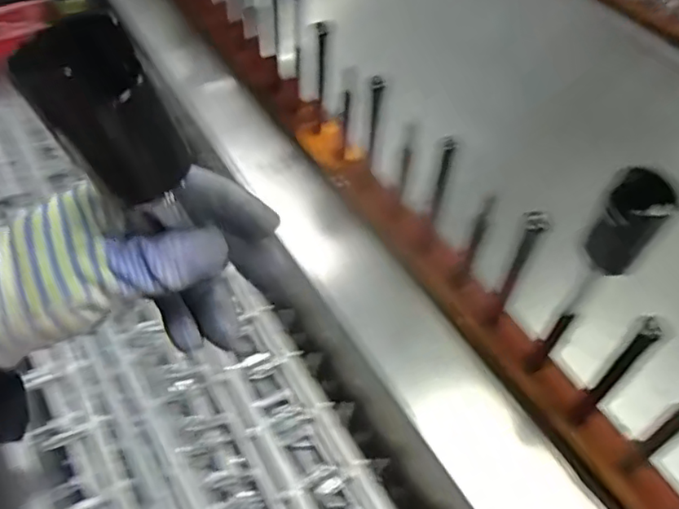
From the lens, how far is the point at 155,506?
56.7 cm

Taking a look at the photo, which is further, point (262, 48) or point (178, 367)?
point (262, 48)

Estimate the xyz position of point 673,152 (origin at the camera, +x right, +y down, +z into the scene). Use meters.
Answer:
(0.541, -0.166, 0.918)

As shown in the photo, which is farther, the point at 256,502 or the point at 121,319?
the point at 121,319

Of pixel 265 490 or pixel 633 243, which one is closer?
pixel 633 243

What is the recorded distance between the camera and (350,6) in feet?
4.305

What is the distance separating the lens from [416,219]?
0.596 metres

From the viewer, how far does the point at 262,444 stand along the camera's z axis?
0.618 metres

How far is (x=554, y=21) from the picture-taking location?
108.8cm

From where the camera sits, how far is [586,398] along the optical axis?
47.9cm

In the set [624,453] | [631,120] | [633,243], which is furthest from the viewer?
[631,120]

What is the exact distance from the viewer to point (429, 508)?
587mm

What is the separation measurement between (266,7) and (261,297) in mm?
357

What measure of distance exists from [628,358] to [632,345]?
14mm

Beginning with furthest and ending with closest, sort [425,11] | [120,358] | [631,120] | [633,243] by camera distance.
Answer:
[425,11] → [631,120] → [120,358] → [633,243]

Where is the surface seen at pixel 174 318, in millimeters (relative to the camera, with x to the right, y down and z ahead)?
(-80, 30, 298)

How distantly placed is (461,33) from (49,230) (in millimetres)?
1118

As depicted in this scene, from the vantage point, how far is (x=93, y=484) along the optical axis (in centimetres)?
58.0

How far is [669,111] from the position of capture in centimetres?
90.7

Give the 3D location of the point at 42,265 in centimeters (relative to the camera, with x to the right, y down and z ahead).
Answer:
(-12.4, 0.3, 25.5)

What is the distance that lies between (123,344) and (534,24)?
3.088 feet

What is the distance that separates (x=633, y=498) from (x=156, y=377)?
1.529 feet

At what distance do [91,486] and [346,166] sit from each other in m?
0.394
